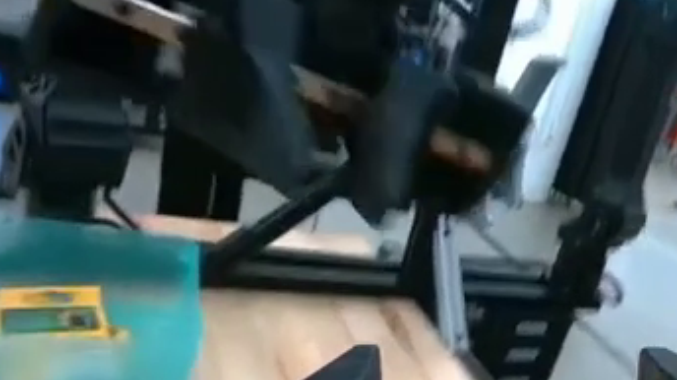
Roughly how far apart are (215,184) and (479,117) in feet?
2.524

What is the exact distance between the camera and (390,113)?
0.782 feet

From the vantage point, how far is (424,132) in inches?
9.77

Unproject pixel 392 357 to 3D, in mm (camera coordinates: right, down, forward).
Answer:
(51, 158, 593)

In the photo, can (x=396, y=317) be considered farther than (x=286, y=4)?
Yes

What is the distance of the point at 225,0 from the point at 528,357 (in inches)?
27.12

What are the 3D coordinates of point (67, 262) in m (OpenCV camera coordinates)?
(-0.227, 0.065, 0.589)

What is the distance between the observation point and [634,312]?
302.2 centimetres

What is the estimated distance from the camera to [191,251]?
594 millimetres

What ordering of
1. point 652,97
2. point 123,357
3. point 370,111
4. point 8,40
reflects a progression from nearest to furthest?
point 370,111 → point 123,357 → point 652,97 → point 8,40

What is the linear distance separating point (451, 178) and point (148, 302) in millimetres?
397

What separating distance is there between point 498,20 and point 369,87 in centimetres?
42.6

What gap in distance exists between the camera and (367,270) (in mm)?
732

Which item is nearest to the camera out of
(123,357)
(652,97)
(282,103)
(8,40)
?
(282,103)

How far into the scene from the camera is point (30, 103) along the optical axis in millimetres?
568

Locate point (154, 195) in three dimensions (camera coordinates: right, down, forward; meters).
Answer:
(-0.262, 0.012, 0.994)

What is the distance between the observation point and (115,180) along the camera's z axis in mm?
606

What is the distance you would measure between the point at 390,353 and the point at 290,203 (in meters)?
0.178

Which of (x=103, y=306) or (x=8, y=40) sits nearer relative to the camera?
(x=103, y=306)

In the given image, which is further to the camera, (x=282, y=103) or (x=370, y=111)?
(x=370, y=111)

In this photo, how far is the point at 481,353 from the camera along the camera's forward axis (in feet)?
2.510

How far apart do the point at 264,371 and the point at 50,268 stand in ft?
0.674

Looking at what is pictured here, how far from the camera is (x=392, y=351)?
1.987 feet
